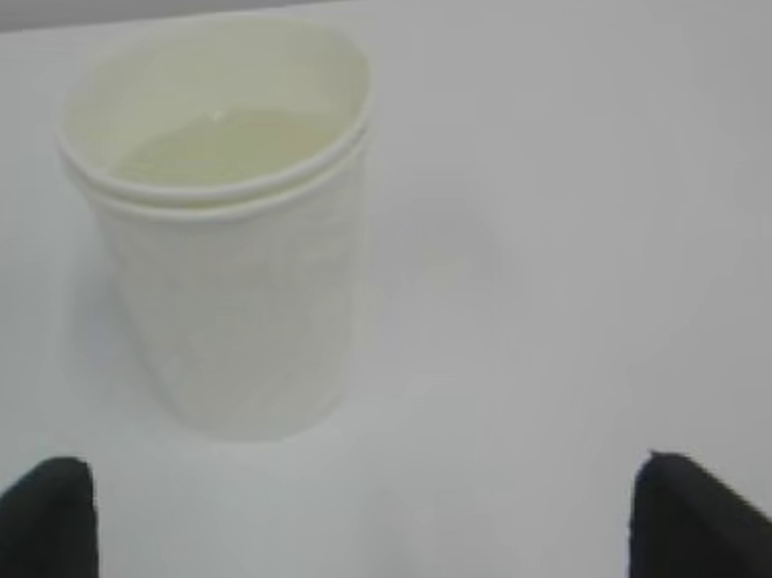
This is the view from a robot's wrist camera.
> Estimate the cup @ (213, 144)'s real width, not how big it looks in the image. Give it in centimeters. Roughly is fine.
6
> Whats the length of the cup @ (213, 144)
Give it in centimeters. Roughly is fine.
10
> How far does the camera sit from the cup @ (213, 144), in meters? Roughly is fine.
0.25
